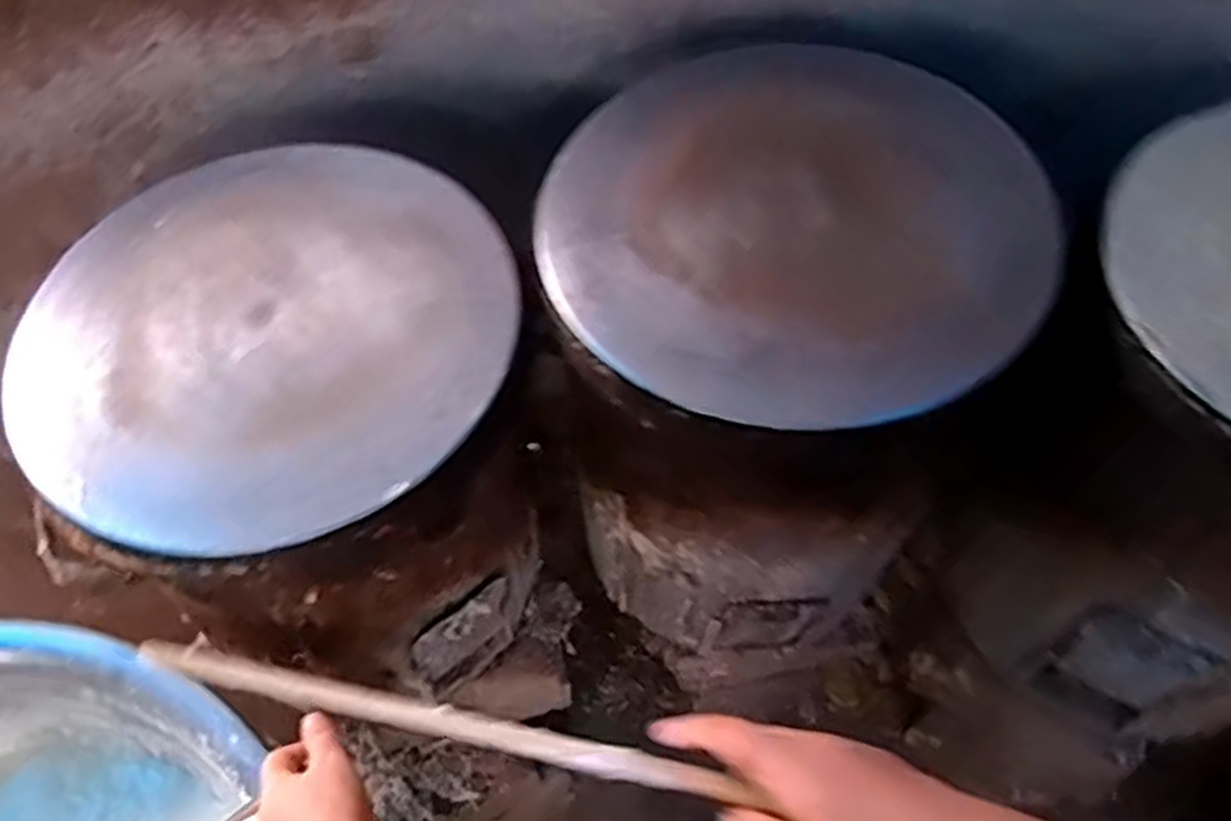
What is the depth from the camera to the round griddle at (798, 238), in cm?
67.8
